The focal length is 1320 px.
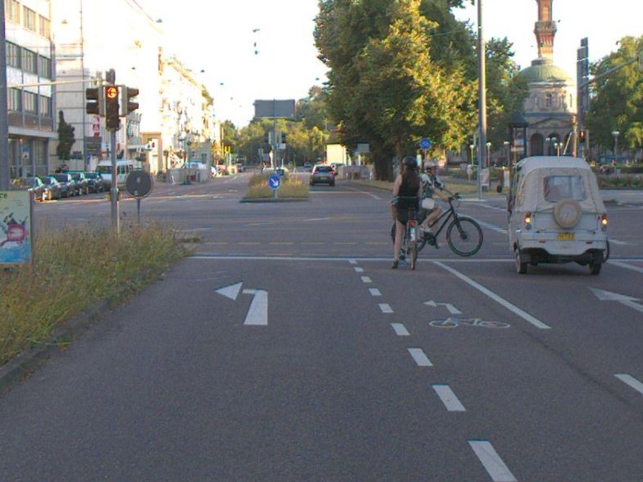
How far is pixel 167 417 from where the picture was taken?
324 inches

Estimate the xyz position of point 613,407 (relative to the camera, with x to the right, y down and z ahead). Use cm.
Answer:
(191, 104, 877)

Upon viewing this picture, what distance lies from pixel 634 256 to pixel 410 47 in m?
54.0

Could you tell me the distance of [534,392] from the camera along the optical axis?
929 centimetres

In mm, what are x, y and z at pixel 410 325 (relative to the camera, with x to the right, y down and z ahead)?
(887, 804, 13284)

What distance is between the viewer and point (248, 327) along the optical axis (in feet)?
42.6

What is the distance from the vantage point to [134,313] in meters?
14.0

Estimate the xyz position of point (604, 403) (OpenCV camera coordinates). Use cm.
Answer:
(190, 104, 900)

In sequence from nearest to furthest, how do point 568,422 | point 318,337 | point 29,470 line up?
point 29,470 → point 568,422 → point 318,337

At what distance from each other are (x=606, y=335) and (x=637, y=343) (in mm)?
645

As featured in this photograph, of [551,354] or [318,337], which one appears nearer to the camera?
[551,354]

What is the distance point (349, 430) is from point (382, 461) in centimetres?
87

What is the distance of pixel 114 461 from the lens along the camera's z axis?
6981 mm

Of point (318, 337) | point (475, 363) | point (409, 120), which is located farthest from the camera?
point (409, 120)

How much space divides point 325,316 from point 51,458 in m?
7.14

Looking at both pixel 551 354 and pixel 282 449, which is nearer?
pixel 282 449

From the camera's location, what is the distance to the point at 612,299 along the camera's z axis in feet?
53.3

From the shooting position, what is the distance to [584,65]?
62.1m

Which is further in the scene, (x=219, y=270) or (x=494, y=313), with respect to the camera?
(x=219, y=270)

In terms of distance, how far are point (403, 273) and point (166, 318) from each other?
686cm

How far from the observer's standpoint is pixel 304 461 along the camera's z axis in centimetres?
707

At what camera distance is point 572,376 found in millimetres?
10030

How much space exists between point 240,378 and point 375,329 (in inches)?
128
